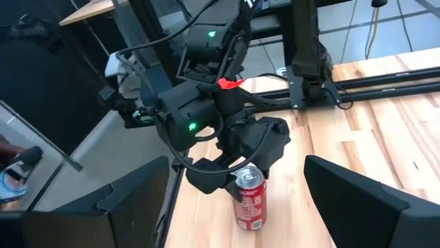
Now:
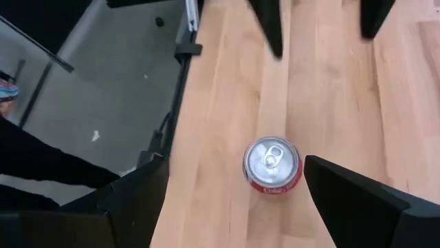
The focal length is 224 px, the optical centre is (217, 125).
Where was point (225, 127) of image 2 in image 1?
[209, 225]
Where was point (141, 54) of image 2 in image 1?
[146, 154]
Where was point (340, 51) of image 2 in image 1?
[292, 162]
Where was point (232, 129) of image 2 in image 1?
[214, 227]
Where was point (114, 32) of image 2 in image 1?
[124, 135]
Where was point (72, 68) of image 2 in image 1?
[81, 167]
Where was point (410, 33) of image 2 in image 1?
[338, 149]
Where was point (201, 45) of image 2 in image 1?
[192, 158]
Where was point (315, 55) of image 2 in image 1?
[275, 165]
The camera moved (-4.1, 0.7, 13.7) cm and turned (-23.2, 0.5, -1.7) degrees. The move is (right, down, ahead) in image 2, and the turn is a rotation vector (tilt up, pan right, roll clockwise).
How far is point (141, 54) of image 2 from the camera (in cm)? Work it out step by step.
In image 1: (146, 154)
Lens distortion: small
Corrected for the turn = (146, 154) rotated by (23.2, -0.5, 1.7) degrees = (142, 59)
Disparity in y = 59 - 54 = 5 px, too small to triangulate
Estimated depth ≈ 172.6 cm
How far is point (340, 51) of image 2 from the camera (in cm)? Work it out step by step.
In image 1: (292, 162)
Lens distortion: small
Corrected for the turn = (292, 162) rotated by (23.2, -0.5, 1.7) degrees = (291, 72)
Disparity in x = 291 - 340 = -49 px
Pixels from centre = 291 - 217 = 74 px
Depth = (focal length * move right - pixels from centre * move ahead) / disparity = (224 * (-4.1) - 74 * 13.7) / (-49) = (-918.4 - 1013.8) / (-49) = -1932.2 / (-49) = 39.4 cm
